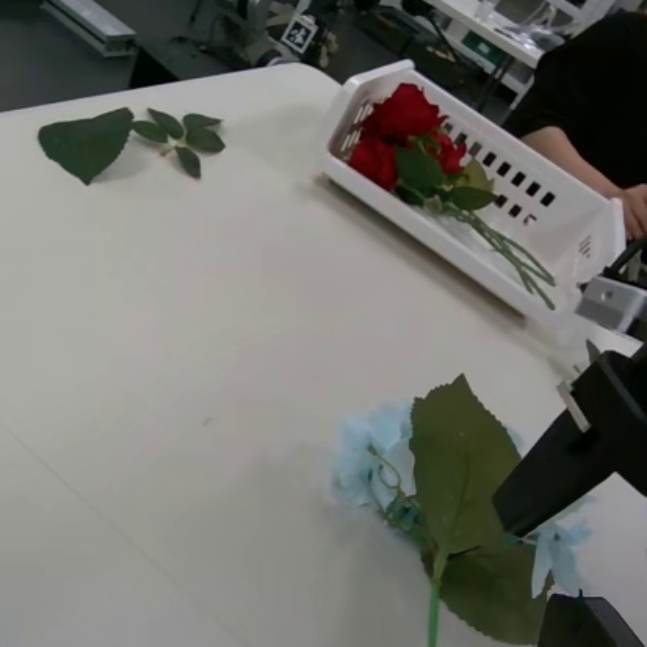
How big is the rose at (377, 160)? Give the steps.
Actual size ≈ 5.8 cm
Endpoints: (356, 147), (397, 173)
Apparent size = √((397 − 356)² + (173 − 147)²) = 49 px
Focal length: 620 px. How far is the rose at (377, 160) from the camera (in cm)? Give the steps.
Depth = focal length × actual size / apparent size = 620 × 5.8 / 49 = 73.4 cm
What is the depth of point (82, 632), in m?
0.287
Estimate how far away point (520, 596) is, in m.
0.399
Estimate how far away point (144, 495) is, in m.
0.353
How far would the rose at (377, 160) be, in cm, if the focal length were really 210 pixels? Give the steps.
Depth = focal length × actual size / apparent size = 210 × 5.8 / 49 = 24.9 cm
